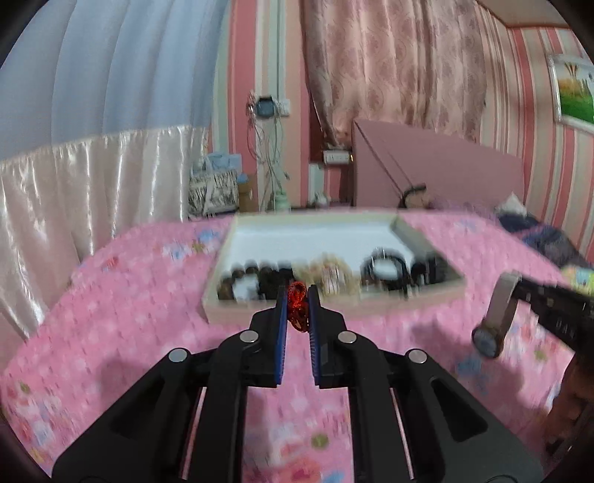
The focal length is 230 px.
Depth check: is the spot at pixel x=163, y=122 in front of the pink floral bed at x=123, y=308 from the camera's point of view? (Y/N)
N.
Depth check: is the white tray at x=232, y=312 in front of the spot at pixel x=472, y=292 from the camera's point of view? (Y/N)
Y.
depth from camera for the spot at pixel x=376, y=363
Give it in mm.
Approx. 61 millimetres.
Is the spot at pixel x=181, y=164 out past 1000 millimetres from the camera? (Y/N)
N.
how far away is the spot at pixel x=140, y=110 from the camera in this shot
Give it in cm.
Approx. 41.4 centimetres.
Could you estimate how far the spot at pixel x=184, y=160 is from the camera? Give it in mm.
Approx. 619 millimetres.
